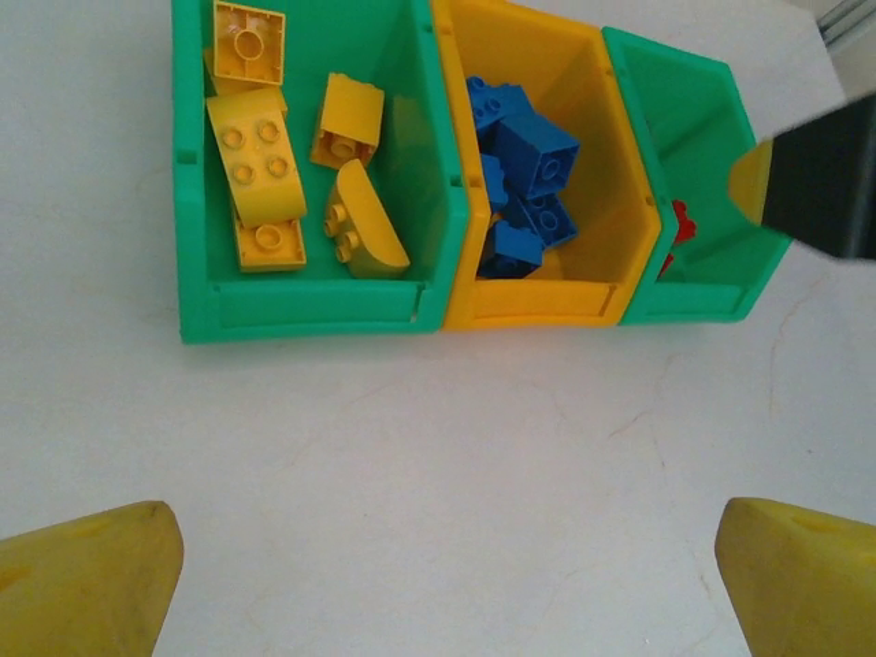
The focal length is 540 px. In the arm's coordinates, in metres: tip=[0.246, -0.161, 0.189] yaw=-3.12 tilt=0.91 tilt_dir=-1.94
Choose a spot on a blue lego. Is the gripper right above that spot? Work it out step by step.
Blue lego: at (537, 153)
Where the gripper would land: (275, 535)
Gap right in the image ≈ 0.110 m
Gap up in the image ≈ 0.198 m
Image right, in the arm's axes = (cos(yaw), sin(yaw)) = (cos(-3.12), sin(-3.12)) = (-1.000, -0.022)
Image up, in the arm's axes = (-sin(yaw), cos(yaw)) = (0.022, -1.000)
Move = gap right * image right + gap up * image up = 0.110 * (-1.000, -0.022) + 0.198 * (0.022, -1.000) = (-0.106, -0.200) m
New position = tip + move = (0.246, -0.161) + (-0.106, -0.200) = (0.140, -0.361) m
Distance to move = sqrt((-0.106)^2 + (-0.200)^2) = 0.226 m
Lined up (within 0.02 m)? 0.226 >= 0.02, so no
